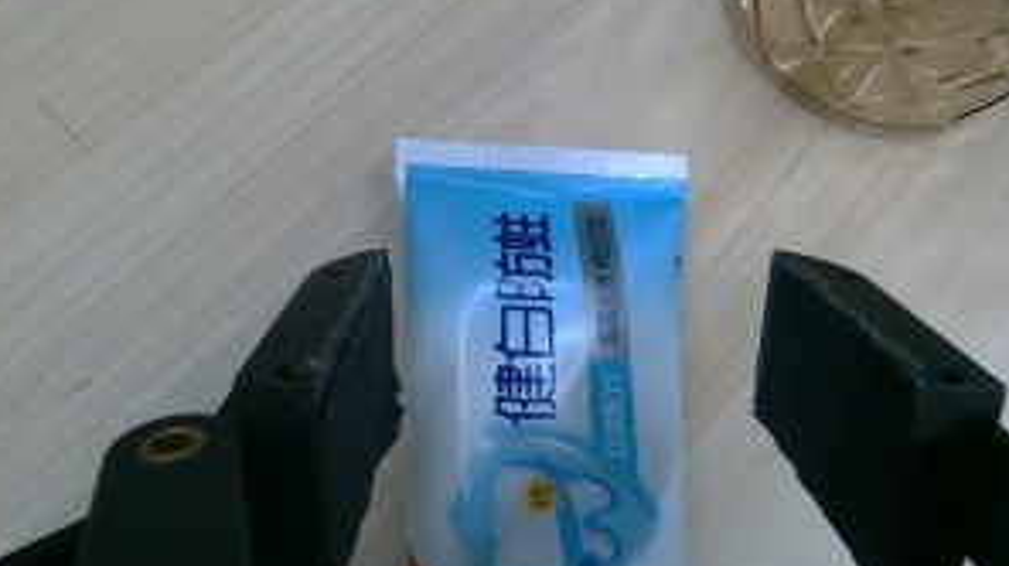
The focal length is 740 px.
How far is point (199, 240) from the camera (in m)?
0.151
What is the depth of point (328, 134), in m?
0.159
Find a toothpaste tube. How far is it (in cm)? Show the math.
Position in the image: (543, 230)
Endpoints: (410, 402), (680, 402)
Size in the image = 680 - 410 = 270 px
Physical size ~ 4.6 cm
Distance = focal length * physical size / size in the image = 740 * 4.6 / 270 = 12.6 cm
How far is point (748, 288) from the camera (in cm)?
15.0
